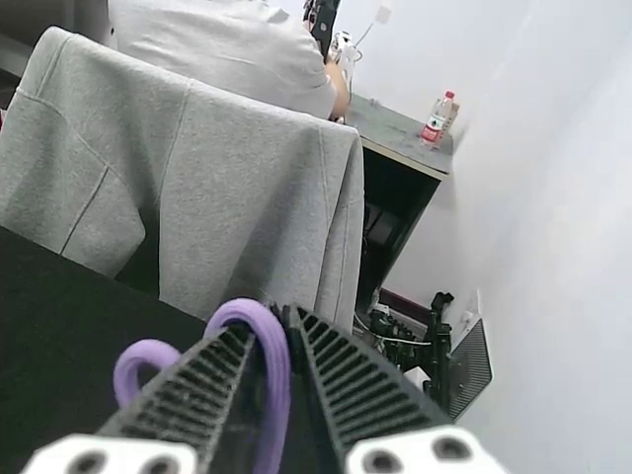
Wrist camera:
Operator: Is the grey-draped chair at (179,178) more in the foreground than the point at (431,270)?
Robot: yes
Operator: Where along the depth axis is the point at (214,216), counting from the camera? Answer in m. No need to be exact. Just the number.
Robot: 0.68
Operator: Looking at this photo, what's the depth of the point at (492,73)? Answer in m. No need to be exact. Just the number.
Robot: 1.76
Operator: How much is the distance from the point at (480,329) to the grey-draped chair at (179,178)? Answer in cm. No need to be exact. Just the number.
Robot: 110
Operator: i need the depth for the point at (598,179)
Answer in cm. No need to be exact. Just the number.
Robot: 112
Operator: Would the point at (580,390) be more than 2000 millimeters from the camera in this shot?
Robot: no
